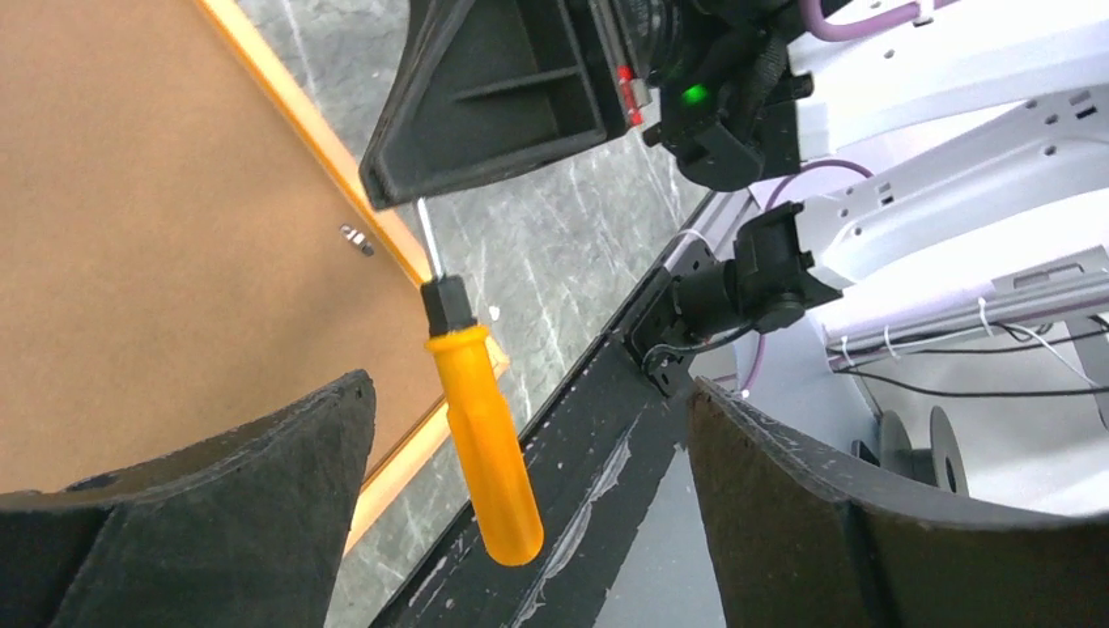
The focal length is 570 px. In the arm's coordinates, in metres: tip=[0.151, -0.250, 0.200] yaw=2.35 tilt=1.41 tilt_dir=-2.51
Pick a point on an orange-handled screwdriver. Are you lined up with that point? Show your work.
Orange-handled screwdriver: pixel (483, 437)
Going straight down, the gripper lands at: (487, 400)
Gap right in the picture ≈ 0.002 m
Gap up in the picture ≈ -0.009 m
Picture right, in the arm's axes = (cos(yaw), sin(yaw)) = (cos(2.35), sin(2.35)) = (-0.703, 0.711)
Picture up, in the arm's axes = (-sin(yaw), cos(yaw)) = (-0.711, -0.703)
Move = gap right × picture right + gap up × picture up = 0.002 × (-0.703, 0.711) + (-0.009) × (-0.711, -0.703) = (0.005, 0.008) m
Target = tip + move = (0.151, -0.250) + (0.005, 0.008) = (0.156, -0.242) m
Distance to move = √(0.005² + 0.008²) = 0.009 m
Lined up (within 0.02 m)? 0.009 < 0.02, so yes
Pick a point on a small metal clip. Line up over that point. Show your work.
Small metal clip: pixel (355, 238)
Going straight down, the gripper lands at: (487, 400)
Gap right in the picture ≈ 0.005 m (as if seen from straight overhead; perspective puts the point's pixel left of the landing spot)
Gap up in the picture ≈ 0.134 m
Picture right, in the arm's axes = (cos(yaw), sin(yaw)) = (cos(2.35), sin(2.35)) = (-0.703, 0.711)
Picture up, in the arm's axes = (-sin(yaw), cos(yaw)) = (-0.711, -0.703)
Move = gap right × picture right + gap up × picture up = 0.005 × (-0.703, 0.711) + 0.134 × (-0.711, -0.703) = (-0.099, -0.091) m
Target = tip + move = (0.151, -0.250) + (-0.099, -0.091) = (0.052, -0.341) m
Distance to move = √((-0.099)² + (-0.091)²) = 0.134 m
Lined up to begin with (within 0.02 m)? 0.134 ≥ 0.02, so no
